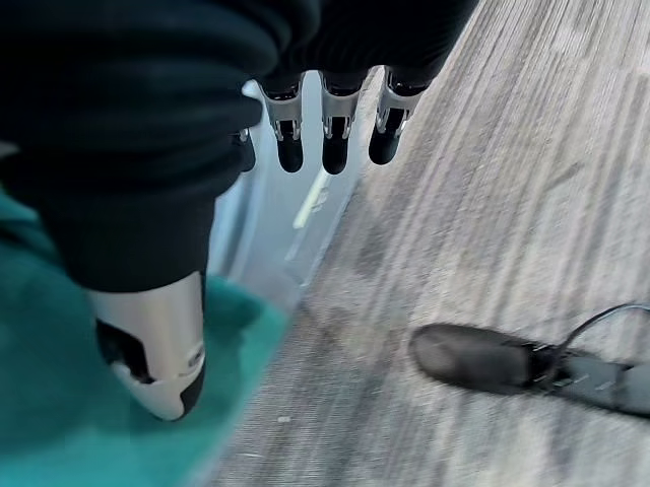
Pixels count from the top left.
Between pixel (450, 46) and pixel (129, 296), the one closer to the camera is pixel (129, 296).
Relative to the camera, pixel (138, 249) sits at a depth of 5 cm.
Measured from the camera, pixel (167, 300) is 6 cm away.
